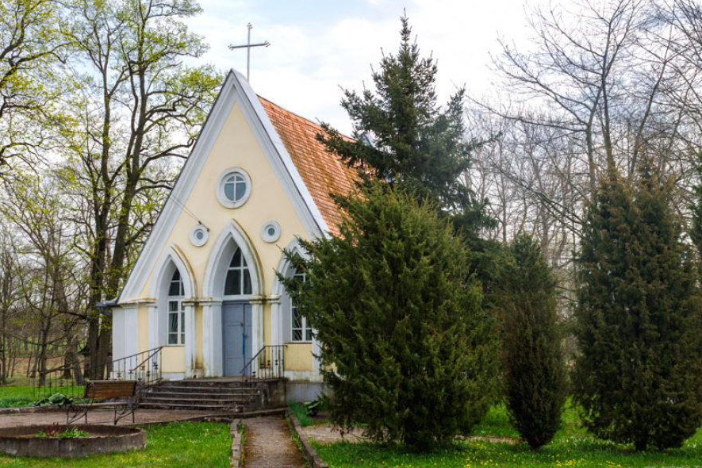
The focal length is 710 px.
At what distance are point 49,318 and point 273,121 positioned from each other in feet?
51.4

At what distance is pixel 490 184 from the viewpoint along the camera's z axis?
109ft

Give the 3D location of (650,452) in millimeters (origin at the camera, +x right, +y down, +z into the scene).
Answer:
(4417, 3219, 10438)

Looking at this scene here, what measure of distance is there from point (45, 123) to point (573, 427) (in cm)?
1877

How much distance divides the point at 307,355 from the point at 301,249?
2672mm

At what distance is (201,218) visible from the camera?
19.4m

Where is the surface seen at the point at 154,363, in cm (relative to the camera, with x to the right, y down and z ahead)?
(-530, 350, 1912)

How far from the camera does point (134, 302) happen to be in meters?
19.4

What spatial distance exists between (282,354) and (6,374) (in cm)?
2820

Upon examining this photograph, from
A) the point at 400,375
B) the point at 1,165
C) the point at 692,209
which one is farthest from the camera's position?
the point at 1,165

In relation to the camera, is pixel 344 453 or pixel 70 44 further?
pixel 70 44

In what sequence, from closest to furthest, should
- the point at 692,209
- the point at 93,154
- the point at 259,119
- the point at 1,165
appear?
the point at 692,209
the point at 259,119
the point at 1,165
the point at 93,154

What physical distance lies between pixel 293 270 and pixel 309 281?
5.75 m

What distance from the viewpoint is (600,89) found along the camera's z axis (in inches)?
761

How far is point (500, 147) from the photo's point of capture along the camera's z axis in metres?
28.4

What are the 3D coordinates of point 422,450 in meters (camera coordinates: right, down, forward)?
(1.09, 3.29, 10.79)

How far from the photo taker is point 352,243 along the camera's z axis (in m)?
11.3

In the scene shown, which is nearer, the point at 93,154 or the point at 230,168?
the point at 230,168

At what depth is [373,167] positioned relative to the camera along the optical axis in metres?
16.7

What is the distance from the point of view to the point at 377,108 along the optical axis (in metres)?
16.0

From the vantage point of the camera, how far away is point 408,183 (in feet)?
49.6

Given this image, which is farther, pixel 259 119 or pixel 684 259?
pixel 259 119

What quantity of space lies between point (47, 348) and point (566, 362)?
118ft
